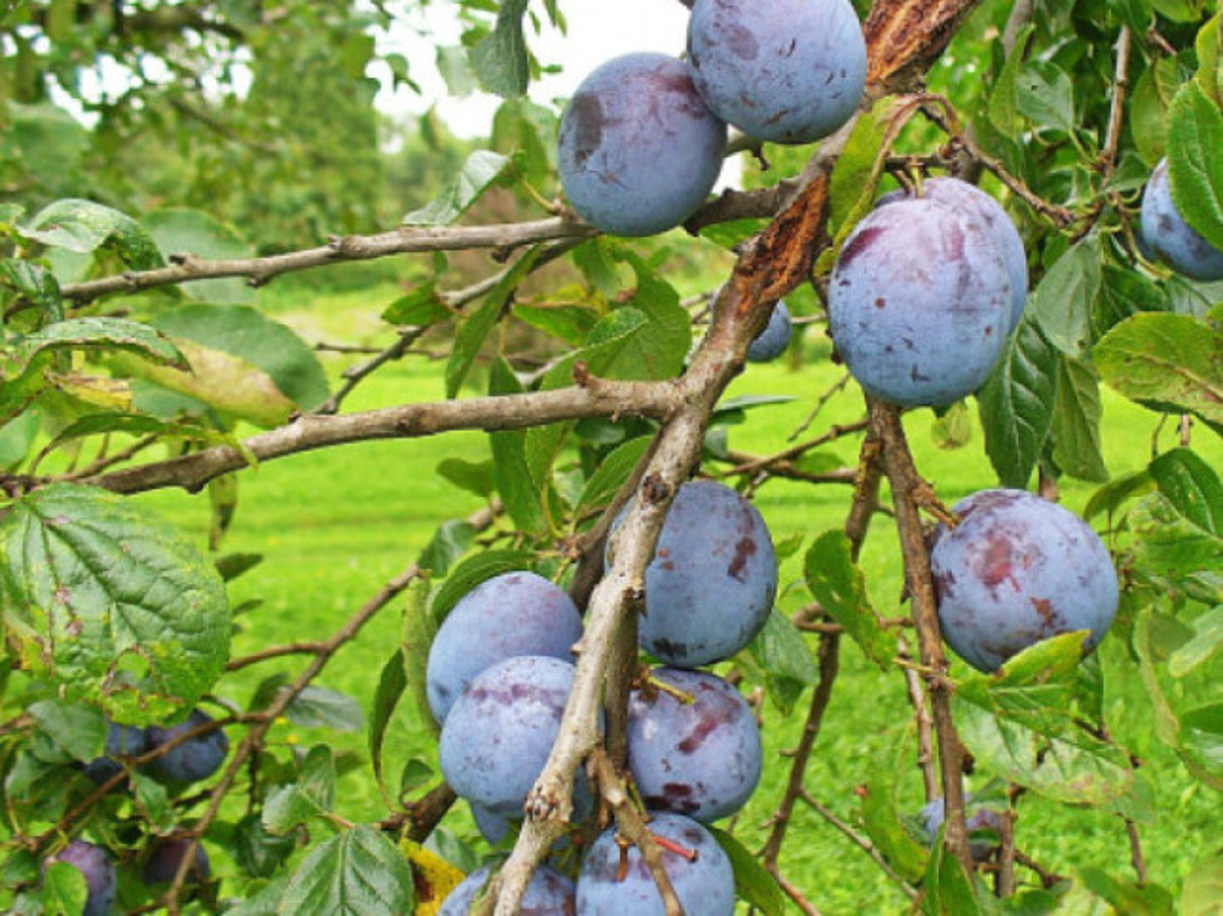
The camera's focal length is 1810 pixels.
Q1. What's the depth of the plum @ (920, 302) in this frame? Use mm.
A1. approx. 329 mm

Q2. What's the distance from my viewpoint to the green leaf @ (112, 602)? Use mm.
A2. approx. 342 mm

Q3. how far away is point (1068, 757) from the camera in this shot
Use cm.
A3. approx. 34.4 cm

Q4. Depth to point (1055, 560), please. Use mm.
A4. approx. 361 mm

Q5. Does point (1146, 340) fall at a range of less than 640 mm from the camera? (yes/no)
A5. yes

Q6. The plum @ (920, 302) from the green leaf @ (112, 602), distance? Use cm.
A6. approx. 16.2 cm

